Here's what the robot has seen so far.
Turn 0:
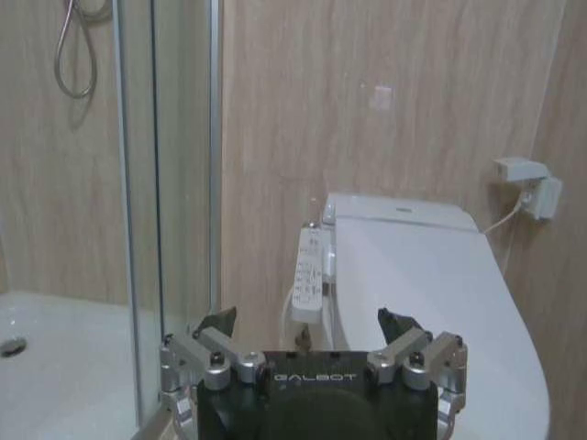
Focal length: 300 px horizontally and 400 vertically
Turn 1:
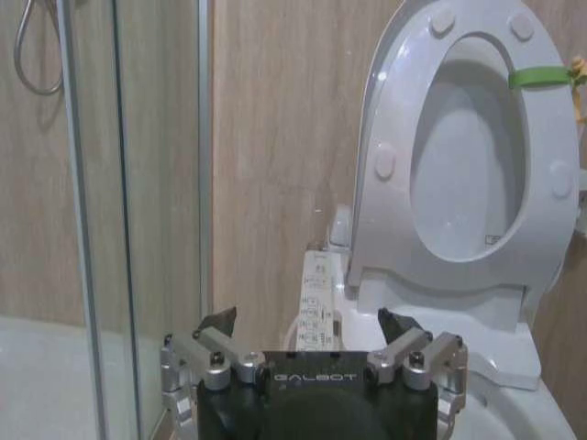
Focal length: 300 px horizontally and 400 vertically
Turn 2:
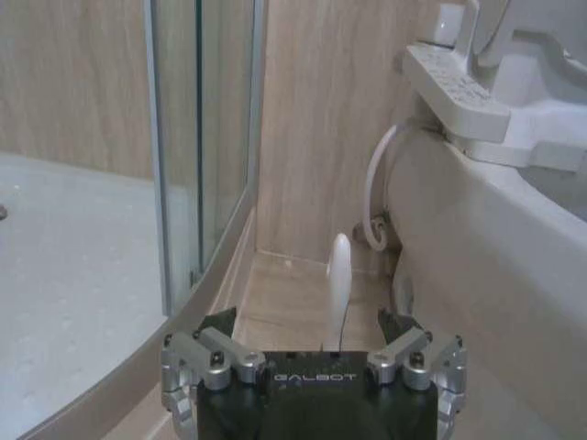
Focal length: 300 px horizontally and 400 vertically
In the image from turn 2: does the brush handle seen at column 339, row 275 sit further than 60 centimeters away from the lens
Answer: no
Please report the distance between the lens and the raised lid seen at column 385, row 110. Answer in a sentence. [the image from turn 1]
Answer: The estimated depth of the raised lid seen at column 385, row 110 from the camera is 53.4 centimeters.
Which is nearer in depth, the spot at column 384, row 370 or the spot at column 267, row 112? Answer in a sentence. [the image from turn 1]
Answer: Looking at the spot at column 384, row 370 and the spot at column 267, row 112, what sits nearer the lens is the spot at column 384, row 370.
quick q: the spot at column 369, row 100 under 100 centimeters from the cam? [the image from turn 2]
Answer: yes
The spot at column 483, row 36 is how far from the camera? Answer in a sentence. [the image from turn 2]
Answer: The spot at column 483, row 36 lies at roughly 46.3 centimeters from the camera.
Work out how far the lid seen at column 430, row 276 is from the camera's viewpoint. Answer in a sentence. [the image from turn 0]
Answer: The camera is separated from the lid seen at column 430, row 276 by 66.4 centimeters.
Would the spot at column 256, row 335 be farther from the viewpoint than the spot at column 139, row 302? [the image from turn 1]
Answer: yes
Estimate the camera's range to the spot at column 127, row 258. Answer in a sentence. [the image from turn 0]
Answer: The spot at column 127, row 258 sits 68.2 centimeters from the camera.
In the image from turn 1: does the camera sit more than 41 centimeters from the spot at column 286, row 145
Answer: yes
